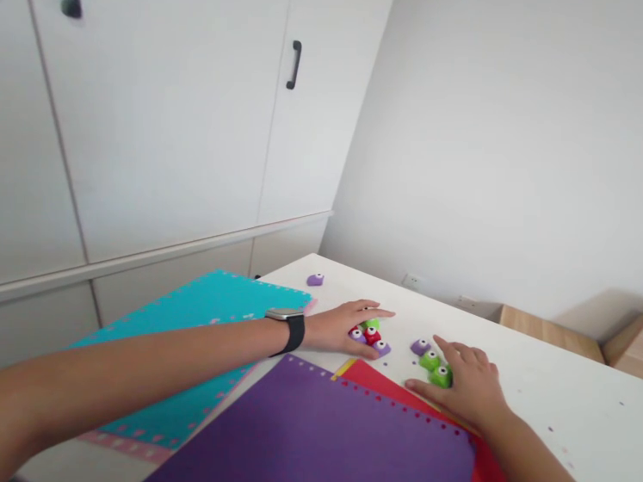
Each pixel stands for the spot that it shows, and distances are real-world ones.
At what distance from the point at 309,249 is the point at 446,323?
83.5 cm

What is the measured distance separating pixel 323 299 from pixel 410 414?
30.2cm

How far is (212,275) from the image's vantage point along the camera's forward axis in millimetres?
644

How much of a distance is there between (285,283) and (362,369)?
0.988 feet

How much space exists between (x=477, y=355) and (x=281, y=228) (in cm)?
80.3

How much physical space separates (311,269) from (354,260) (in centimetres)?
64.6

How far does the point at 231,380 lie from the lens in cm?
43.3

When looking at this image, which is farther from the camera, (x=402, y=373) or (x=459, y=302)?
(x=459, y=302)

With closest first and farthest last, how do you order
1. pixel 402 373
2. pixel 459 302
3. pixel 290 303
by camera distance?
pixel 402 373 → pixel 290 303 → pixel 459 302

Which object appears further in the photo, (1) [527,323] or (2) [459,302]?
(2) [459,302]

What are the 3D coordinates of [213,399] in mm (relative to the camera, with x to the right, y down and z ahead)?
(-120, 256, 413)

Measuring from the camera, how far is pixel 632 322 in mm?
740

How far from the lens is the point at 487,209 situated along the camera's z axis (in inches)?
43.23

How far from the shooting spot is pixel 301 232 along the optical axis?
3.827ft

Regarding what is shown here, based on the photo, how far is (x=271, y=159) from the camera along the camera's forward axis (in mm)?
825

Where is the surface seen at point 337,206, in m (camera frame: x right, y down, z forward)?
(0.070, -0.195, 1.186)

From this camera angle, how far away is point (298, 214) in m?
1.06

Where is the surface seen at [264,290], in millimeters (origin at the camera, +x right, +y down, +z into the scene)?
(-101, 127, 610)

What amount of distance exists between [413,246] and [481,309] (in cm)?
48.0

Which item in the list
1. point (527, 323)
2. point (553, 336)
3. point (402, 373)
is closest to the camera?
point (402, 373)

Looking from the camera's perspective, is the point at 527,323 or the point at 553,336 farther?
the point at 527,323

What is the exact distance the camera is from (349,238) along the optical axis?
125.8 cm

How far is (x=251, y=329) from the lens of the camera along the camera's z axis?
0.39 m
